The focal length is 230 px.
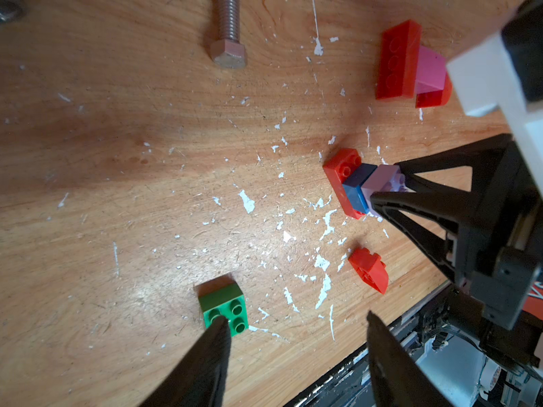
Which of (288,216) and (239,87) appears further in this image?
(288,216)

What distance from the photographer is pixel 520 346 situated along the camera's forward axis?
323 mm

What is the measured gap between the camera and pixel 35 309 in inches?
5.80

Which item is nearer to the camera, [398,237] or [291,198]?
[291,198]

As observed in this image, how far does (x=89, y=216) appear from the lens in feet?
0.49

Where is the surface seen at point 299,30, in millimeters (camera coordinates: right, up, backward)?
(24, 134, -184)

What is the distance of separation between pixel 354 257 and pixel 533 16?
0.750 feet

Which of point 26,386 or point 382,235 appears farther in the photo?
point 382,235

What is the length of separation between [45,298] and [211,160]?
12.2 centimetres

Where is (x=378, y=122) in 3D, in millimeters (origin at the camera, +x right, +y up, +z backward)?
(123, 86, -247)

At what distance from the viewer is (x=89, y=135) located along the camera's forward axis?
0.14m

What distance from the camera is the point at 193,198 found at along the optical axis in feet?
0.57

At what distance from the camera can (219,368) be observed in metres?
0.08

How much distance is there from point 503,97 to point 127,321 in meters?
0.24

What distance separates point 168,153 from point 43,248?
0.08 meters

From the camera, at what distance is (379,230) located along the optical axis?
0.932 ft

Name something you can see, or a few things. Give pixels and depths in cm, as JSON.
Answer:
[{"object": "green studded brick", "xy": [224, 305], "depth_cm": 18.1}]

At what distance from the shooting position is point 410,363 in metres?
0.06
